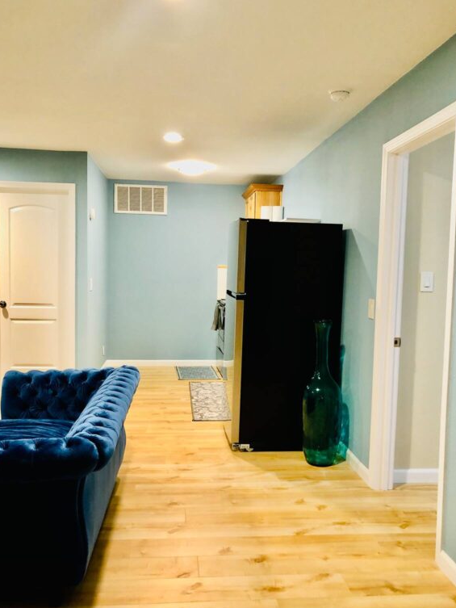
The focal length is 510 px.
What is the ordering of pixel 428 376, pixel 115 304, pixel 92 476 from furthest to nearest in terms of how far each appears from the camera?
1. pixel 115 304
2. pixel 428 376
3. pixel 92 476

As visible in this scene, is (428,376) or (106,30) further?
(428,376)

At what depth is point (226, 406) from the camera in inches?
190

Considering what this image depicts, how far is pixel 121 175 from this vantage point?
243 inches

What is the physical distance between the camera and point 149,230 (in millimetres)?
6553

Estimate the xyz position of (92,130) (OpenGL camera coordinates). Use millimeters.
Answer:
(-1064, 1362, -4022)

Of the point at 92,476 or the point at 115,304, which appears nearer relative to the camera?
the point at 92,476

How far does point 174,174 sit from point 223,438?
131 inches

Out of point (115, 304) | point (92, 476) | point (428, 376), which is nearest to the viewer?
point (92, 476)

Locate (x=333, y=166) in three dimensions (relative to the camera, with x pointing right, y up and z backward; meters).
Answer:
(0.82, 1.06, -3.97)

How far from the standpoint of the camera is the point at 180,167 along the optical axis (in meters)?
5.39

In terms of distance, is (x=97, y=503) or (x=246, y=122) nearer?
(x=97, y=503)

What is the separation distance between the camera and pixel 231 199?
6.62 metres

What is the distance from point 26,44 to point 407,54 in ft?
6.06

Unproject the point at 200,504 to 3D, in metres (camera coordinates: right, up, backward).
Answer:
(-0.15, -1.12, -2.84)

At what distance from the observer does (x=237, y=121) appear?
370cm

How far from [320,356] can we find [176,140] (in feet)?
7.19

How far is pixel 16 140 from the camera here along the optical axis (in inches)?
174

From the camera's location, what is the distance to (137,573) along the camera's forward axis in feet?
7.07

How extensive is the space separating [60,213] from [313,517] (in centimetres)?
368

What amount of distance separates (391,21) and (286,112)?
133cm

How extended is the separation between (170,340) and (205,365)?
56 centimetres

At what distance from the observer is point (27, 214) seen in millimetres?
4955
